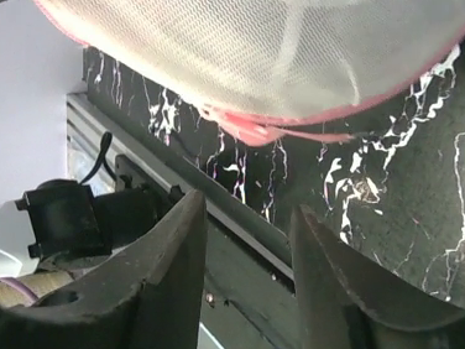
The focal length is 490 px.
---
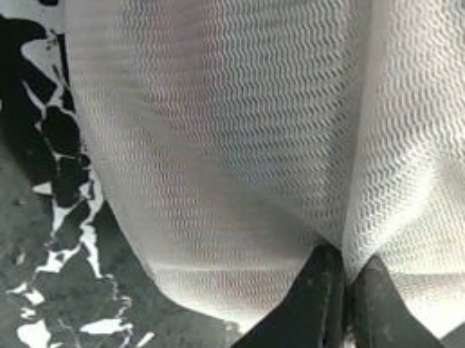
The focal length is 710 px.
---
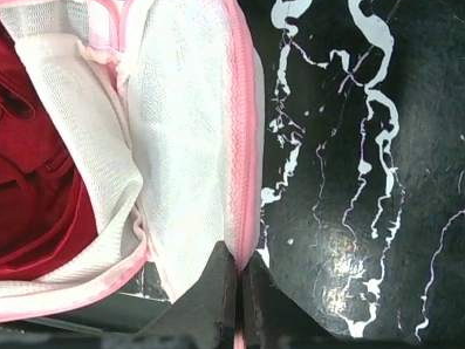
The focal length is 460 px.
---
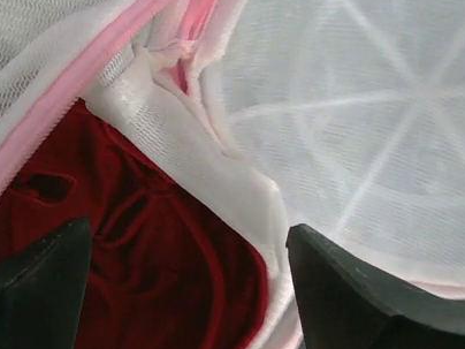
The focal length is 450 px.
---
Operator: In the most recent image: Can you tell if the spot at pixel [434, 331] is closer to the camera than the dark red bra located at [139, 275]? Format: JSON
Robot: {"value": true}
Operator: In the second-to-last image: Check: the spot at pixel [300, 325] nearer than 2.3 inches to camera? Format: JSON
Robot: {"value": false}
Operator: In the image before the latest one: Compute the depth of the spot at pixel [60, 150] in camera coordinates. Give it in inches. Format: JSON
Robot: {"value_in": 10.4}
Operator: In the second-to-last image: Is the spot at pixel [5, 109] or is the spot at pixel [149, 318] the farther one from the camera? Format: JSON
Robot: {"value": "spot at pixel [5, 109]"}
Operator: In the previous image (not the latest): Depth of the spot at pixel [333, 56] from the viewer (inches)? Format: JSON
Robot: {"value_in": 9.6}
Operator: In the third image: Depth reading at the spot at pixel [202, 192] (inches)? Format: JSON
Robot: {"value_in": 7.8}
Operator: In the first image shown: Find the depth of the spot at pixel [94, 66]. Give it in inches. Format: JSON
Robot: {"value_in": 26.3}
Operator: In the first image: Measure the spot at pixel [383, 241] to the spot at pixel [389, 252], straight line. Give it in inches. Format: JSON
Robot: {"value_in": 0.3}
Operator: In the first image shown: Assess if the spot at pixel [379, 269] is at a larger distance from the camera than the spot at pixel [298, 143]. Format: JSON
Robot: {"value": false}
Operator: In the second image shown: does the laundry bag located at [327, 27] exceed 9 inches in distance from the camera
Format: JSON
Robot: {"value": false}
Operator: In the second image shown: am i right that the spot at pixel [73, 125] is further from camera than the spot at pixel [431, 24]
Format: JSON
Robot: {"value": true}
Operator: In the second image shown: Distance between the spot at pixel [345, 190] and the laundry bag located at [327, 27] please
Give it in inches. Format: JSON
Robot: {"value_in": 1.1}
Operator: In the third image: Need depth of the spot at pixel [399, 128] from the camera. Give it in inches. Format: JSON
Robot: {"value_in": 9.5}
